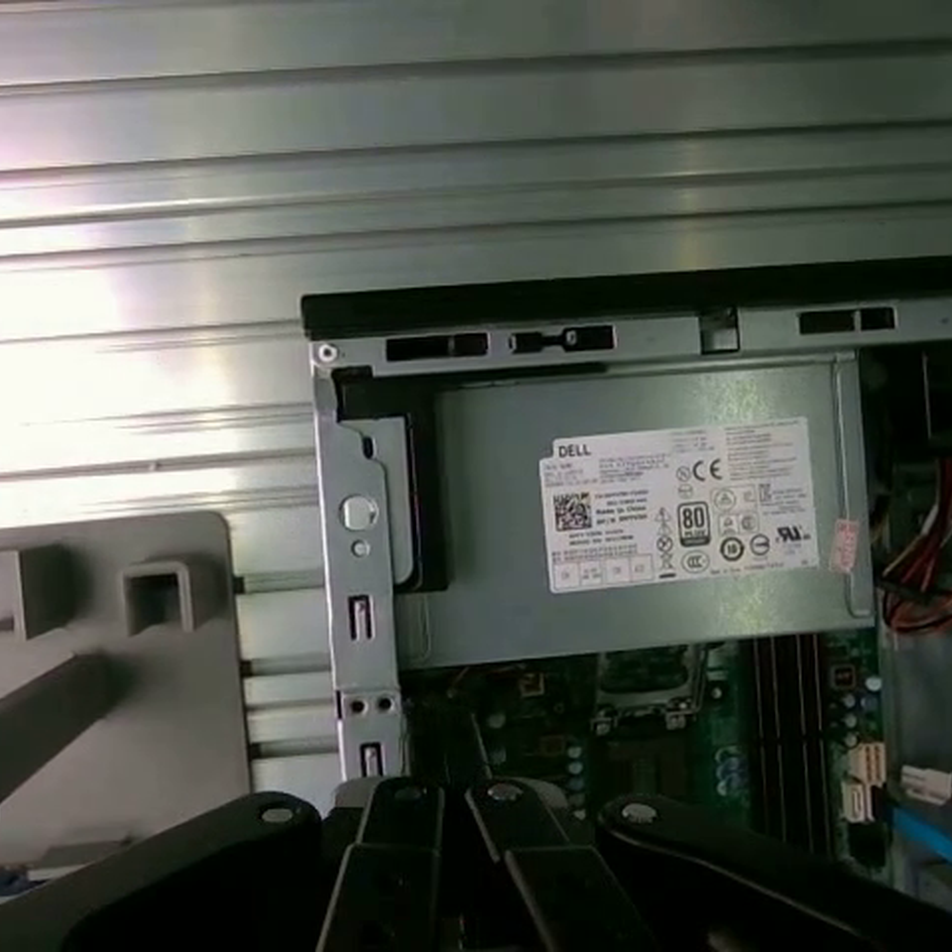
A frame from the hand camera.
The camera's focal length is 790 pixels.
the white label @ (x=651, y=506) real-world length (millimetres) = 77
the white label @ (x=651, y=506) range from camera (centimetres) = 21.9
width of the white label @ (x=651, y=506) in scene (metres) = 0.042
